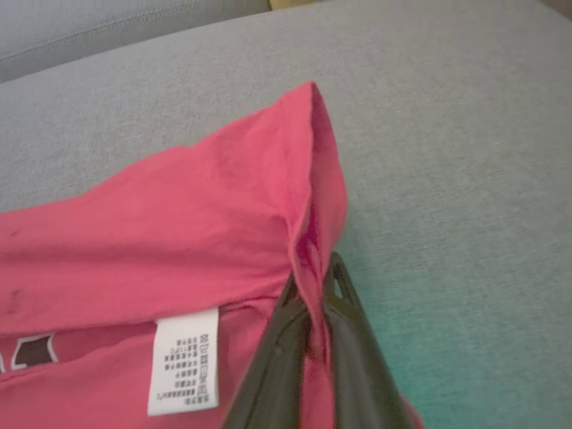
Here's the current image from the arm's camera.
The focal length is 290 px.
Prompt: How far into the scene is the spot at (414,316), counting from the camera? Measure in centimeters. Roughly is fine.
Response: 13 centimeters

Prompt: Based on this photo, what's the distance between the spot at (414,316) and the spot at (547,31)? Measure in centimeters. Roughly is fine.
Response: 29 centimeters

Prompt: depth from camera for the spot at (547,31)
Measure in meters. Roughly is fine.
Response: 0.24 meters

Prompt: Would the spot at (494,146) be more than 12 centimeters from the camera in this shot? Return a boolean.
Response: True

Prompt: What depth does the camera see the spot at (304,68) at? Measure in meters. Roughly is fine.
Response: 0.24 meters

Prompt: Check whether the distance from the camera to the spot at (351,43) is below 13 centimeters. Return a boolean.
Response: False

